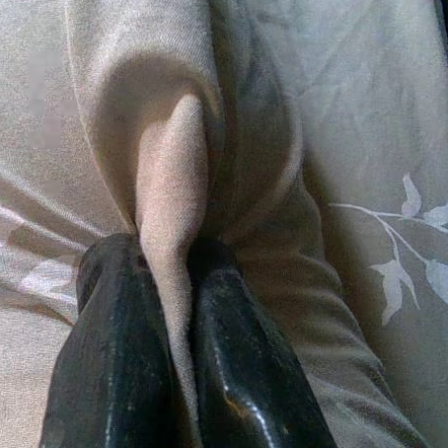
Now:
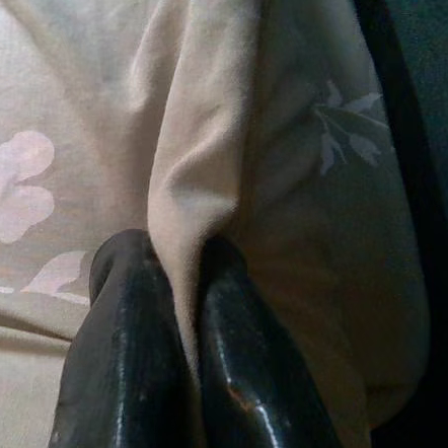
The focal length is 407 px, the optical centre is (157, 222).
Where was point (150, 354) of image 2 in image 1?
on the gripper
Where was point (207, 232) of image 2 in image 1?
moved
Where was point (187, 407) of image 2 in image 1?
on the gripper
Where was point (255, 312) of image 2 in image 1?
on the gripper
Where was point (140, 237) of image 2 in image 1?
on the gripper
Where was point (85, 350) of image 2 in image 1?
on the gripper
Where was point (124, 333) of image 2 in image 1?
on the gripper
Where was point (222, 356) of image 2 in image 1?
on the gripper
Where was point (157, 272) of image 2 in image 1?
on the gripper
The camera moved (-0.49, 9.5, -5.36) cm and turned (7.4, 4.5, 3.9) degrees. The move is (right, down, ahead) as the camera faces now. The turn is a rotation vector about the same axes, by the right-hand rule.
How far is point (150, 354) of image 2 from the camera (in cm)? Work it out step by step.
Same point in image 1: it moves with the camera, so can't triangulate
Estimated depth ~ 5.7 cm
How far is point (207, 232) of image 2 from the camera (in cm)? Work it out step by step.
Same point in image 1: it moved, so can't triangulate
Estimated depth ~ 7.3 cm
